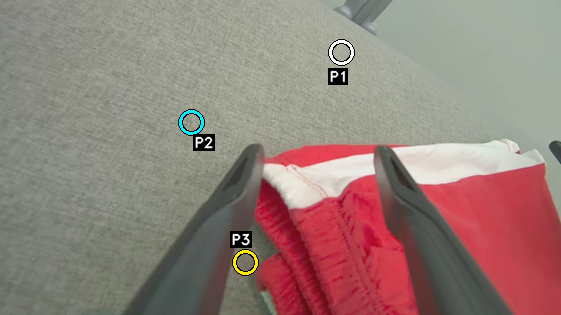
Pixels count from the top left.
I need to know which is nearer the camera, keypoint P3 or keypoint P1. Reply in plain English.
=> I'd say keypoint P3.
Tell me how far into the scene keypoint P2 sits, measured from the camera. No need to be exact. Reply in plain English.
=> 5 in or so.
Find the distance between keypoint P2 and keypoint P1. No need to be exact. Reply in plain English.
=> About 6 in apart.
